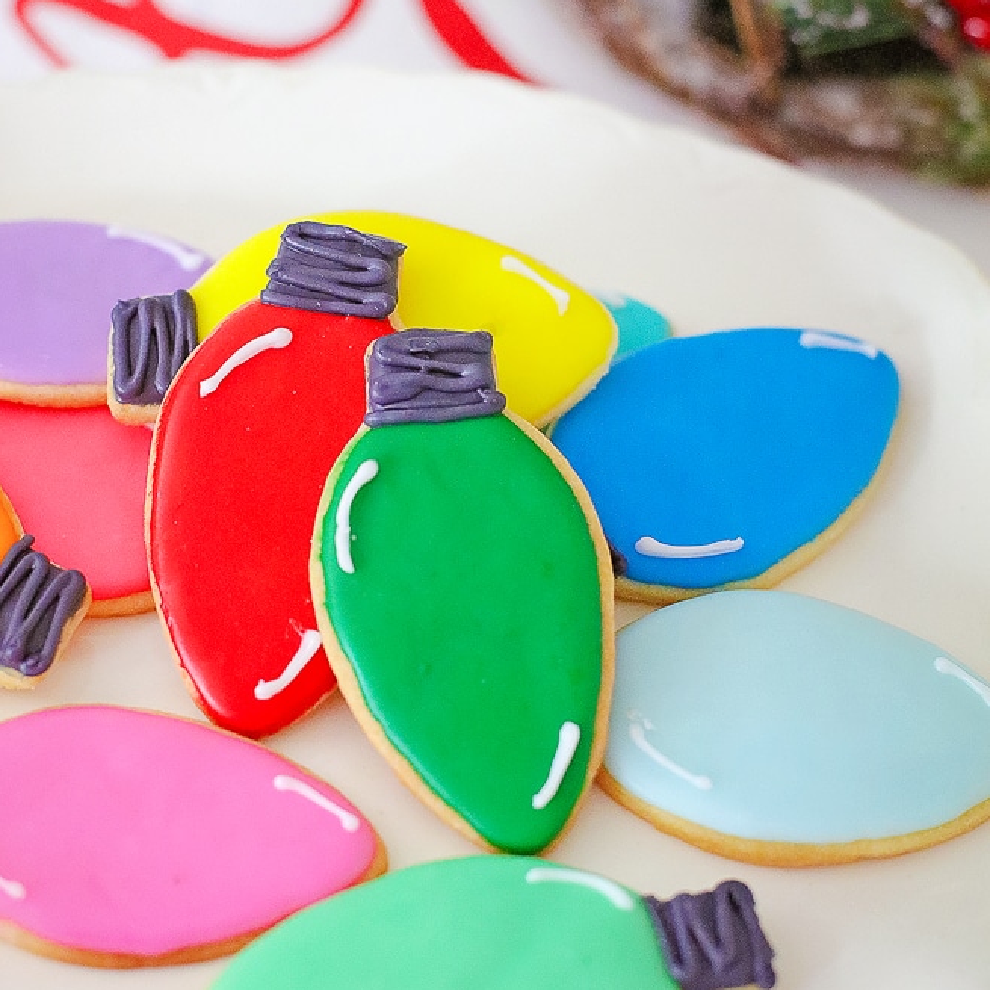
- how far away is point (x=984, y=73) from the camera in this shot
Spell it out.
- fifty-three centimetres
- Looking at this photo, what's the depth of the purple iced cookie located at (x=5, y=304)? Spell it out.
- forty-five centimetres
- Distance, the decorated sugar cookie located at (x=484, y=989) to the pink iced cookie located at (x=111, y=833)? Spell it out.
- six centimetres
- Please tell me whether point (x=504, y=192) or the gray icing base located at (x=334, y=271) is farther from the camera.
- point (x=504, y=192)
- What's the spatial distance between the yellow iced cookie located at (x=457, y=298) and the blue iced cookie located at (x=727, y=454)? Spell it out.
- six centimetres
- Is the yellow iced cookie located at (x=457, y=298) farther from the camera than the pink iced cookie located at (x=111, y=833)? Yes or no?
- yes
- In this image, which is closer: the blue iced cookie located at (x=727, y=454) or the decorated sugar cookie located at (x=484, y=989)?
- the decorated sugar cookie
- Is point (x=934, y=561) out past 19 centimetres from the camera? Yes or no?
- yes
